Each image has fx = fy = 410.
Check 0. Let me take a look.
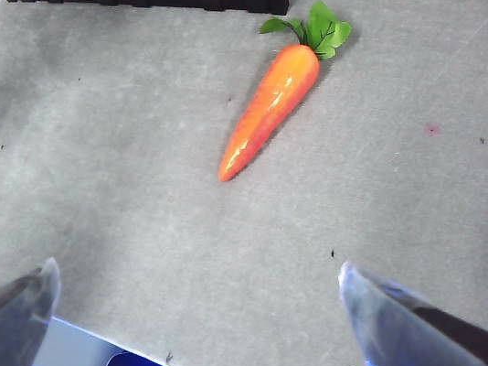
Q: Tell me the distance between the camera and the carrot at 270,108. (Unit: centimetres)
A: 36.6 cm.
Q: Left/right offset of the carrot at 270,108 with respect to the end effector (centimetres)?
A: 6.0 cm right.
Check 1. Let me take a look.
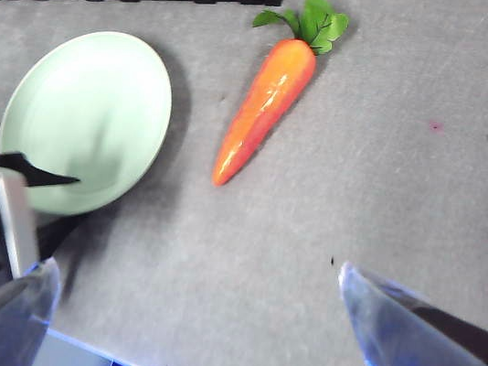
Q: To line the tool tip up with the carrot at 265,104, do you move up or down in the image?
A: Up.
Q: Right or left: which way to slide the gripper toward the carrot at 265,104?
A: Right.
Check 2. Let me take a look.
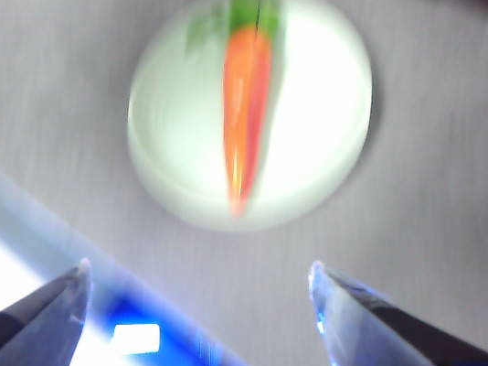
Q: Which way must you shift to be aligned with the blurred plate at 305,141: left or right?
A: Right.
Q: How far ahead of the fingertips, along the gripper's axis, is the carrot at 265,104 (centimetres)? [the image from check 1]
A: 23.5 cm.
